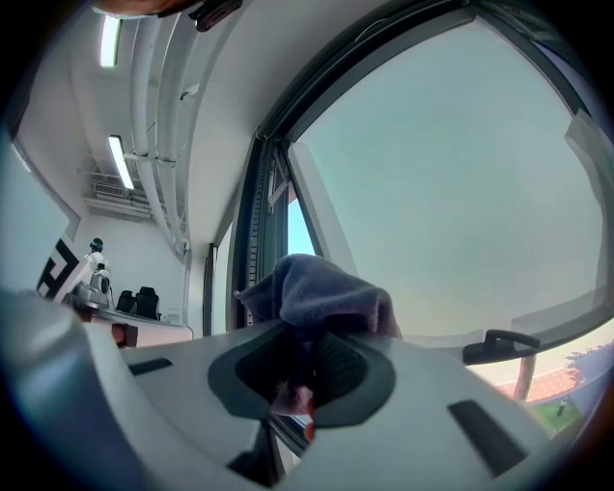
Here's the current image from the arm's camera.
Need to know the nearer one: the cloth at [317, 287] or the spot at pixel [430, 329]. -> The cloth at [317, 287].
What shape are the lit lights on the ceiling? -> Long, thin rectangles
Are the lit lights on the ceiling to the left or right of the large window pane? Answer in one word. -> Left
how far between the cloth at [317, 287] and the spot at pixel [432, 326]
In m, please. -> About 0.366 metres.
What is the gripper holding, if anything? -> The gripper is holding a purplish-grey cloth.
